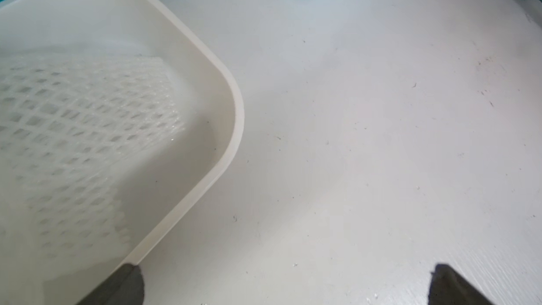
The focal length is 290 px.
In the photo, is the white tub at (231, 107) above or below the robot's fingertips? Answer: above
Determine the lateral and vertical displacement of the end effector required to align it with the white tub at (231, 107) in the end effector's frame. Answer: left by 3.3 cm, up by 1.1 cm
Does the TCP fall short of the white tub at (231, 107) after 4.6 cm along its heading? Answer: yes
